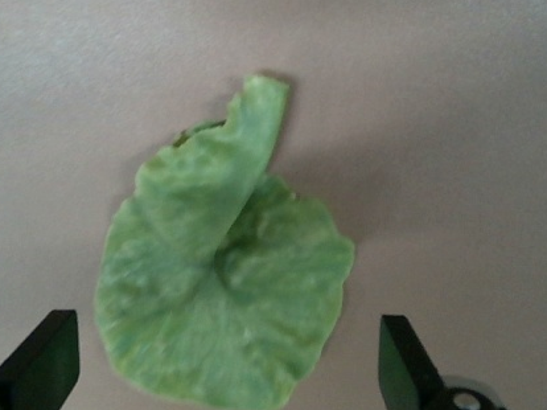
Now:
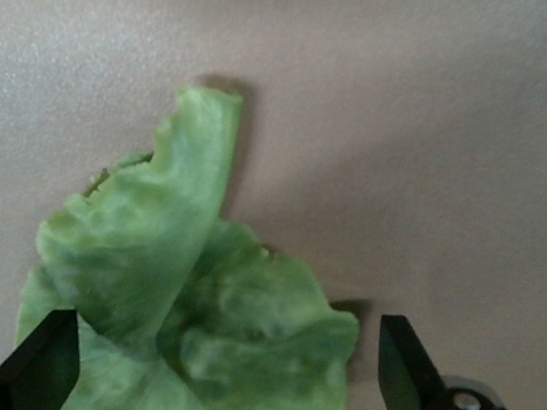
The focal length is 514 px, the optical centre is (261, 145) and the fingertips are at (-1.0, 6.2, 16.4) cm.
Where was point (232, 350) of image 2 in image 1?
[263, 267]
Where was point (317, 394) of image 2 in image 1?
[321, 304]
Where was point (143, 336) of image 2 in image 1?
[202, 252]
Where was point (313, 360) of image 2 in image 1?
[320, 278]
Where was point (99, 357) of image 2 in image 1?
[166, 267]
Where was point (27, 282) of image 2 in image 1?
[120, 209]
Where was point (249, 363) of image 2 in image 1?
[274, 277]
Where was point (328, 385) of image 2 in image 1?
[329, 297]
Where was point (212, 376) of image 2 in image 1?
[246, 287]
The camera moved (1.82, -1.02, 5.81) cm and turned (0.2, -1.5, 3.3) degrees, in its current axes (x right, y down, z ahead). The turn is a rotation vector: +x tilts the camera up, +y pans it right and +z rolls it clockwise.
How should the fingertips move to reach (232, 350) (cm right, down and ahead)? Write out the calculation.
Same point in image 1: (263, 267)
Lens distortion: small
With the camera's turn undone = (263, 267) rotated by (-0.2, 1.5, -3.3) degrees = (284, 268)
Shift in y = 268 − 350 = -82 px
Pixels from centre = 268 − 145 = 123 px
Depth = (focal length × move down − pixels from centre × move ahead) / shift = (514 × (-1.02) − 123 × 5.81) / (-82) = (-524.28 − 714.63) / (-82) = -1238.91 / (-82) = 15.1 cm
Right of the camera = (x − centre x) × depth / focal length = (232 − 261) × 15.1 / 514 = -0.9 cm
Down from the camera = (y − centre y) × depth / focal length = (350 − 145) × 15.1 / 514 = 6.0 cm
From the fingertips = (right, down, depth) − fingertips = (-0.9, 6.0, 15.1) − (-1.0, 6.2, 16.4) = (0.1, -0.2, -1.3) cm
Between the fingers? yes
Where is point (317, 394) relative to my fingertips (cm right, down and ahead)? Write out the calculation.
Same point in image 1: (321, 304)
Lens distortion: small
With the camera's turn undone = (321, 304) rotated by (-0.2, 1.5, -3.3) degrees = (344, 302)
Shift in y = 302 − 394 = -92 px
Pixels from centre = 302 − 145 = 157 px
Depth = (focal length × move down − pixels from centre × move ahead) / shift = (514 × (-1.02) − 157 × 5.81) / (-92) = (-524.28 − 912.17) / (-92) = -1436.45 / (-92) = 15.6 cm
Right of the camera = (x − centre x) × depth / focal length = (317 − 261) × 15.6 / 514 = 1.7 cm
Down from the camera = (y − centre y) × depth / focal length = (394 − 145) × 15.6 / 514 = 7.6 cm
From the fingertips = (right, down, depth) − fingertips = (1.7, 7.6, 15.6) − (-1.0, 6.2, 16.4) = (2.7, 1.4, -0.8) cm
Between the fingers? maybe
